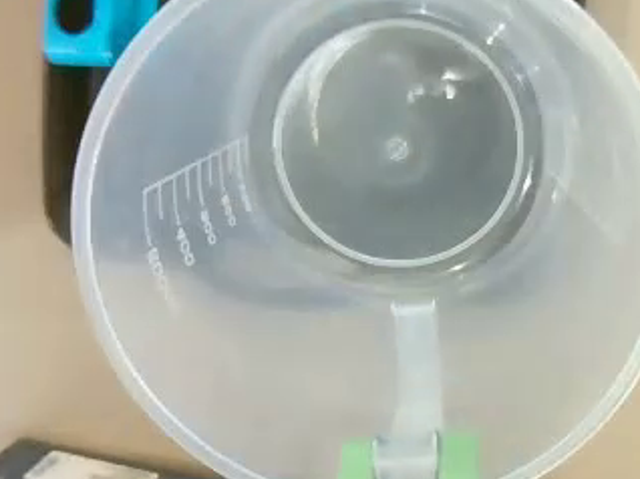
1. How far into the scene is pixel (x=506, y=101), counting from the camera?
0.183 m
2. How far from the camera would you say pixel (x=461, y=153) is?
0.193 m
3. Which is nearer to us in this shot, pixel (x=188, y=409) or pixel (x=216, y=105)?
pixel (x=188, y=409)
4. What distance is pixel (x=321, y=357) from the camera at?
0.164 m
5. Does the gap between the lens and pixel (x=482, y=461) exceed 0.3 m?
no
6. Pixel (x=208, y=359) — depth?
0.137 m
